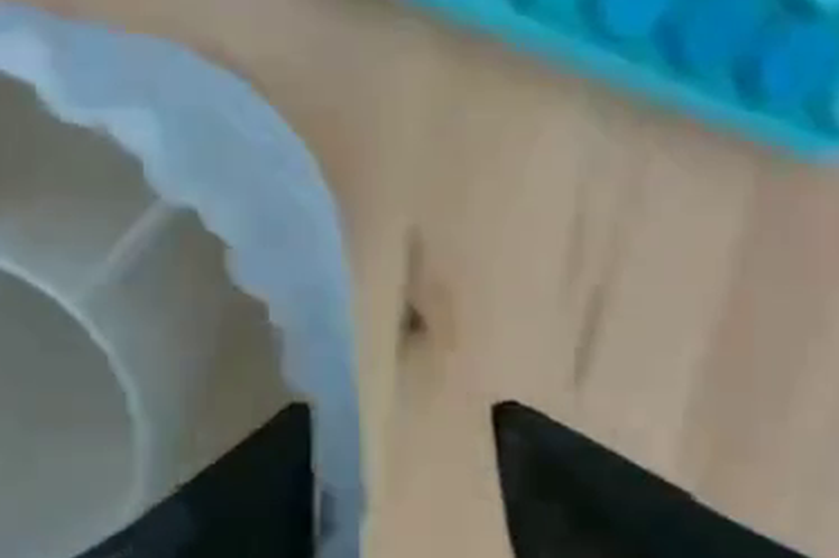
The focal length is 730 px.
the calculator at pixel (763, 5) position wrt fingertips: 9 centimeters right, 6 centimeters up, 9 centimeters forward
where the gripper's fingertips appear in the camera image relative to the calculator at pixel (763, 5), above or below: below
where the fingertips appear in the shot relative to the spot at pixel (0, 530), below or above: above
